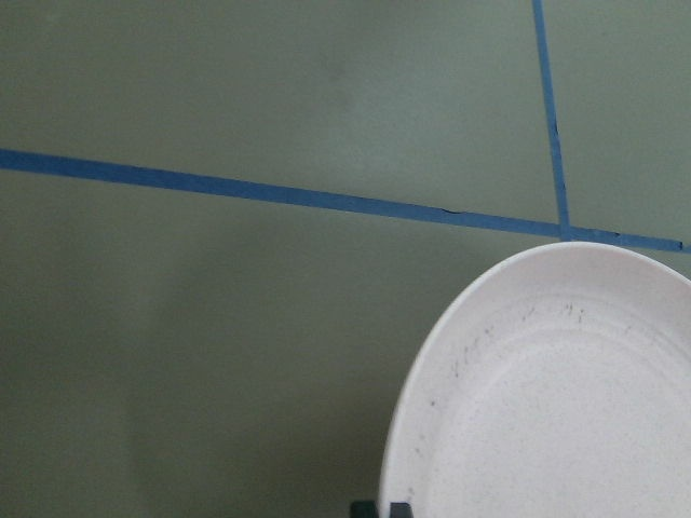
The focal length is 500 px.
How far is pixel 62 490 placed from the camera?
220mm

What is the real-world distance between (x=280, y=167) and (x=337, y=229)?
4.9cm

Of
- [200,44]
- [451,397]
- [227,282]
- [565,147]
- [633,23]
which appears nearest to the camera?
[451,397]

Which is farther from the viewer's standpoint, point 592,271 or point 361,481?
point 361,481

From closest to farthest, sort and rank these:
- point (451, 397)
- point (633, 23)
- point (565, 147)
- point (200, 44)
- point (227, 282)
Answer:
point (451, 397) < point (227, 282) < point (200, 44) < point (565, 147) < point (633, 23)

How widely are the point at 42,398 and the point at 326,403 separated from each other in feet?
0.44

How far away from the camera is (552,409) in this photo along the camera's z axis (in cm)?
22.4

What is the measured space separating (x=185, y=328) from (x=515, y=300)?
159mm

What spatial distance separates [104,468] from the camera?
227mm

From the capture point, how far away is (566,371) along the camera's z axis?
231mm

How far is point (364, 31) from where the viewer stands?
1.096 ft

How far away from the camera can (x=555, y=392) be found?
22.6 cm

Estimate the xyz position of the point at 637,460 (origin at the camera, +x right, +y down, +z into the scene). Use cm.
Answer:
(13.5, 9.2, 23.0)

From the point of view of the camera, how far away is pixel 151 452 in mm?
235

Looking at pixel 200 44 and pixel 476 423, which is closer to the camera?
pixel 476 423

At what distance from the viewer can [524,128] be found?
37.1cm

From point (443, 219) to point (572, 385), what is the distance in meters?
0.13

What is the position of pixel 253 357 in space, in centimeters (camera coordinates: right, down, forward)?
(-4.8, 5.1, 26.2)

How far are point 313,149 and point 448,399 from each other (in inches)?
6.66

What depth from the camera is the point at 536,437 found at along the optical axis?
217 millimetres

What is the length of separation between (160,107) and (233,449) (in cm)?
18.4

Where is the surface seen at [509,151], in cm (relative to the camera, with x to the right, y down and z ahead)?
(11.8, -7.9, 36.1)

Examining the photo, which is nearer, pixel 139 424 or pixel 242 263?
pixel 139 424
